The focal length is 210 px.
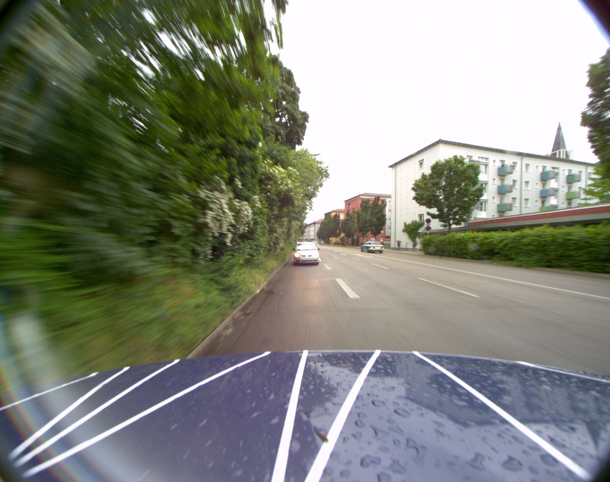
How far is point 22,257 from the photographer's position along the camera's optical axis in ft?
5.07

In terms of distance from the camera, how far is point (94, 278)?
7.04 feet

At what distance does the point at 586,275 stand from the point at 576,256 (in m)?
1.09

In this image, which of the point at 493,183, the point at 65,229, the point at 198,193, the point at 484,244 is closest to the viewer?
the point at 65,229

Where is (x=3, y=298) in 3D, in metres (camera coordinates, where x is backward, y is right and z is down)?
(-1.54, -2.18, 0.40)

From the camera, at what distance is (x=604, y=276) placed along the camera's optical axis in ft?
32.4

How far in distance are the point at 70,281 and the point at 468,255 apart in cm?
2301

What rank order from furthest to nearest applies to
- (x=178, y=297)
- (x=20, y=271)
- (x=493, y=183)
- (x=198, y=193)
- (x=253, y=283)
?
1. (x=493, y=183)
2. (x=253, y=283)
3. (x=198, y=193)
4. (x=178, y=297)
5. (x=20, y=271)

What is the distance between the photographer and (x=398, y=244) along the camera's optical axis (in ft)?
117

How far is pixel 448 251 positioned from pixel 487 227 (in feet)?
12.5

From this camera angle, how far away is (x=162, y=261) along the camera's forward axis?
385 centimetres

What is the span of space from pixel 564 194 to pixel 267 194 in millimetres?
52391

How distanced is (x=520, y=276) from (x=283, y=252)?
13181 mm

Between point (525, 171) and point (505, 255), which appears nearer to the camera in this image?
point (505, 255)

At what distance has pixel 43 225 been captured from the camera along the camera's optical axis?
2192mm

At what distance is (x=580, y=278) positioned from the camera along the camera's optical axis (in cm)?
981

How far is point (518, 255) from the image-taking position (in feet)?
45.9

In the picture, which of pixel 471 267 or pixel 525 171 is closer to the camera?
pixel 471 267

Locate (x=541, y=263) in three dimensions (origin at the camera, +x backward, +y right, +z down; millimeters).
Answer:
(-12600, 13823, 1172)

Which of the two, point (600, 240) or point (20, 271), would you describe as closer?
point (20, 271)

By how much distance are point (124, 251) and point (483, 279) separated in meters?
11.4

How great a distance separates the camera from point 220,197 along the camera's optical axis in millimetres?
5452

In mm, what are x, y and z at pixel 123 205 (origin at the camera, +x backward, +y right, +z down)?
(-2451, -2095, -431)
